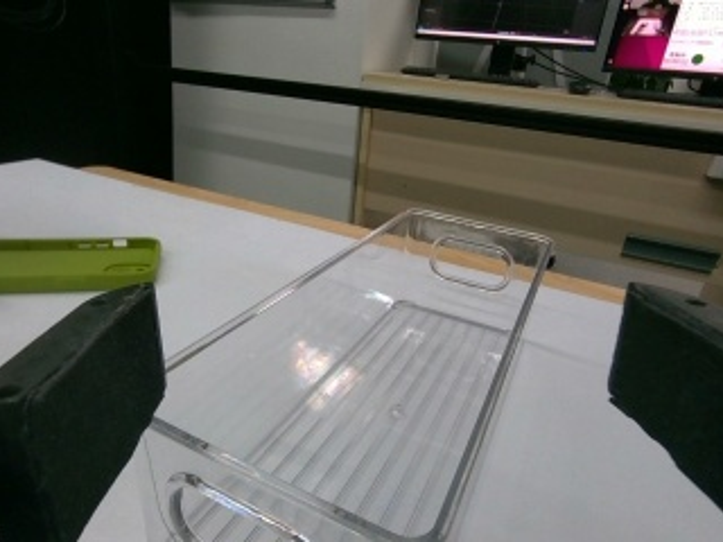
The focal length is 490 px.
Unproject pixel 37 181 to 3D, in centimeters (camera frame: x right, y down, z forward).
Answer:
(-38.9, -10.7, 57.0)

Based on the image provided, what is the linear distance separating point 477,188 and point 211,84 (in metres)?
0.82

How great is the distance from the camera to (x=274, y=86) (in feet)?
4.16

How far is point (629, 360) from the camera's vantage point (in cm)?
8.7

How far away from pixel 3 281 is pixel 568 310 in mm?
412

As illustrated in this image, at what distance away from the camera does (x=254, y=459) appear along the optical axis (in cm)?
21.6

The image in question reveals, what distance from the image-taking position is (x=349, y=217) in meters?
1.65

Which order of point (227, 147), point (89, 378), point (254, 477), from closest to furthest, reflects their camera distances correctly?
point (89, 378) → point (254, 477) → point (227, 147)

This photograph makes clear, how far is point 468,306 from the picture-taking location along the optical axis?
348 millimetres

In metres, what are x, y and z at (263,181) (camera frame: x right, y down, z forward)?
(-0.352, -0.319, 1.742)

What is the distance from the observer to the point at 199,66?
1629 millimetres

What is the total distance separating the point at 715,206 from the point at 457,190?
2.110ft

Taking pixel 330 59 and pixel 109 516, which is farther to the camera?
pixel 330 59

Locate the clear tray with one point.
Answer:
[495,339]

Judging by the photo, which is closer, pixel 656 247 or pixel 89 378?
pixel 89 378

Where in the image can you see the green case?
[39, 265]

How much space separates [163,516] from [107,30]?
163.7 cm

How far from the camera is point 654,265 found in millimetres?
1343

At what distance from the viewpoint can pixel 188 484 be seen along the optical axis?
13.4cm
